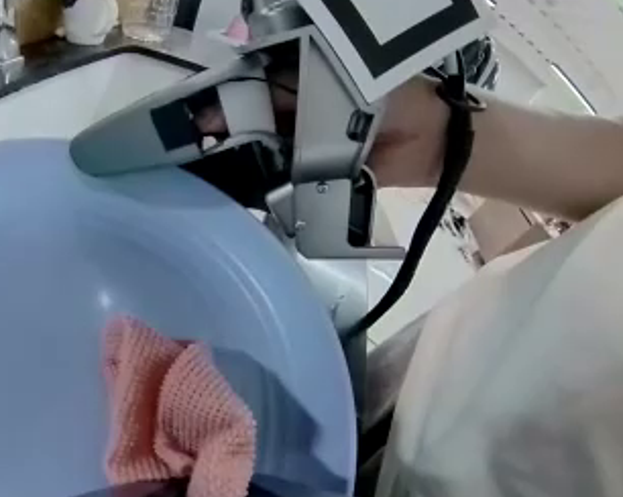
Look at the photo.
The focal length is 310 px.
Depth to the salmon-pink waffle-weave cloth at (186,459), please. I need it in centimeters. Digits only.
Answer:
8.1
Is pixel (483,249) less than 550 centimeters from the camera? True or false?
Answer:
true
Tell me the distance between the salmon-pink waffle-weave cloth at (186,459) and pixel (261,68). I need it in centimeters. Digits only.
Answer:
15.0
